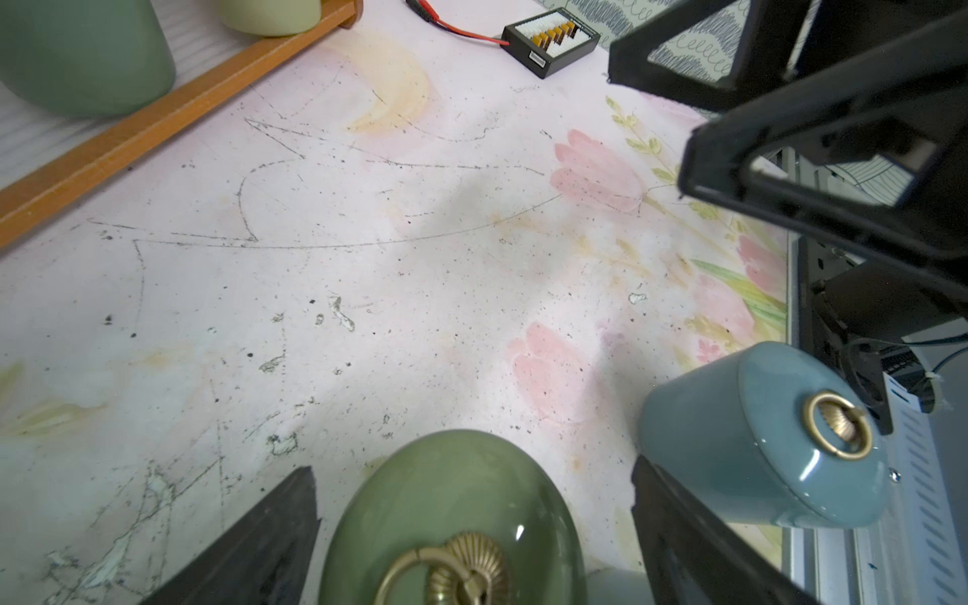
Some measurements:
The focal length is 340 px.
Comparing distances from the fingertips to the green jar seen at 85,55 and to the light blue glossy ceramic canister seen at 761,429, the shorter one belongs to the light blue glossy ceramic canister.
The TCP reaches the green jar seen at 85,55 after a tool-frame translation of 19.5 cm to the left, 11.1 cm up and 13.9 cm forward.
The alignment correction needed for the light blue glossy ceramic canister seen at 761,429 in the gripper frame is 12.1 cm to the right and 2.5 cm down.
